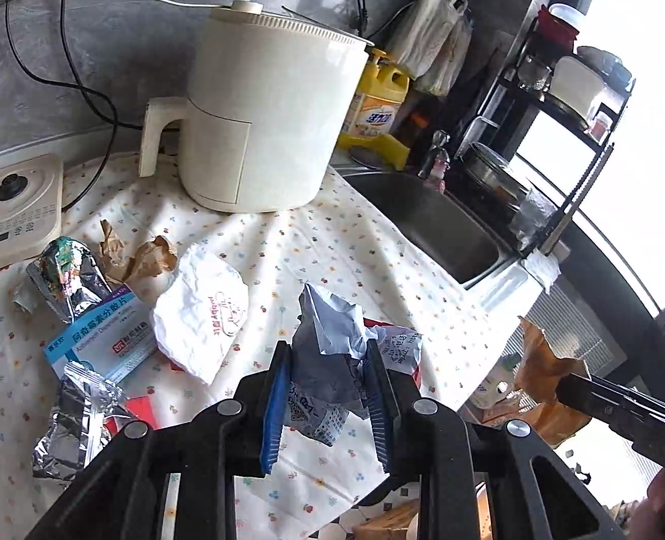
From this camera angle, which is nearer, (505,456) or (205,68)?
(505,456)

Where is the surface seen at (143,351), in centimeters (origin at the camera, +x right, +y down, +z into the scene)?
(-15.2, 6.7, 21.4)

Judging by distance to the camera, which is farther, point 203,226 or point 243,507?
point 203,226

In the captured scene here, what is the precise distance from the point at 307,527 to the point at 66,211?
439 mm

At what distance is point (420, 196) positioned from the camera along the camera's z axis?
0.725m

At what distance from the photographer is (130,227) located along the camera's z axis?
0.322 m

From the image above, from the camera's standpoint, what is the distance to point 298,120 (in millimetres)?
328

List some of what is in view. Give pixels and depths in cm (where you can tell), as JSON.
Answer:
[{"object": "flat cream cooker", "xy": [4, 220]}, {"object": "white wrapper", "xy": [203, 316], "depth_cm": 23.6}, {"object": "cream air fryer", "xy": [264, 118], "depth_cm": 30.7}, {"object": "flowered tablecloth", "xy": [315, 250], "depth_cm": 40.2}, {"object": "blue medicine box", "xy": [106, 337], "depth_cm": 20.1}]

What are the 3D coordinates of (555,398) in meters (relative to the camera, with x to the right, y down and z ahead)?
(0.140, 0.080, 0.147)

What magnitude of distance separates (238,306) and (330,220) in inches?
9.05

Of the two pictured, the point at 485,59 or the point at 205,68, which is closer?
the point at 205,68

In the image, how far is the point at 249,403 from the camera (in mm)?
83

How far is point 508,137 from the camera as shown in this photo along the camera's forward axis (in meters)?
0.780

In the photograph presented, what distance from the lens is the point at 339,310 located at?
0.112 m

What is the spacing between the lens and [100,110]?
1.124 feet

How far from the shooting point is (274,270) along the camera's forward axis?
0.354m

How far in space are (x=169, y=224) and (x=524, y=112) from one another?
95.6 centimetres

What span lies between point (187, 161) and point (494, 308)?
0.502 meters
